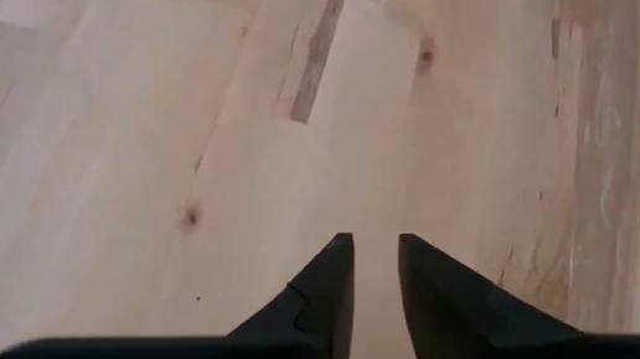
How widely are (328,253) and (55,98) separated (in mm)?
183

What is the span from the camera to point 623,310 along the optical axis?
17.2 centimetres

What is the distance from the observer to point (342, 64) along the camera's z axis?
0.211 metres

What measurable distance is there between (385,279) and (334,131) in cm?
7.4

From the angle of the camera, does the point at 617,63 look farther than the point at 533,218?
Yes

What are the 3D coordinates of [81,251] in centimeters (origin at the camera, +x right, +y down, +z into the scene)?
(-10.4, 3.2, 17.9)

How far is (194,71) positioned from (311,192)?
8.9cm

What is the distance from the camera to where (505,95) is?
205mm

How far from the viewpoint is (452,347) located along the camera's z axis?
6.6 centimetres

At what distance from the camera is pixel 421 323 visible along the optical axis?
0.083 meters

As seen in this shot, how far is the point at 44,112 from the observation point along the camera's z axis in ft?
0.657

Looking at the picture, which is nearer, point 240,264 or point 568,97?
point 240,264

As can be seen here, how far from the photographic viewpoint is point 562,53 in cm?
21.4

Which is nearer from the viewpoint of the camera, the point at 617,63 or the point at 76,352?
the point at 76,352

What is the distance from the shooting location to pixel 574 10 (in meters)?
0.223

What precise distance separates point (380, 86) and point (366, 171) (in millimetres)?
48

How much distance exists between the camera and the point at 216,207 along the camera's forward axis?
0.186m

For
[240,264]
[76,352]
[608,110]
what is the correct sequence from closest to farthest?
[76,352], [240,264], [608,110]

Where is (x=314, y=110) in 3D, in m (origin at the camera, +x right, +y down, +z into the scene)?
(-0.003, -0.034, 0.202)

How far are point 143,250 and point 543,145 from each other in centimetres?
19.7

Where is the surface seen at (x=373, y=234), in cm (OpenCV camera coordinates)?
(2.5, 2.5, 18.3)

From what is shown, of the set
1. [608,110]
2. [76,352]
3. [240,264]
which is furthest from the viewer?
[608,110]

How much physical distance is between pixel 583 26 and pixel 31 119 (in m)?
0.295
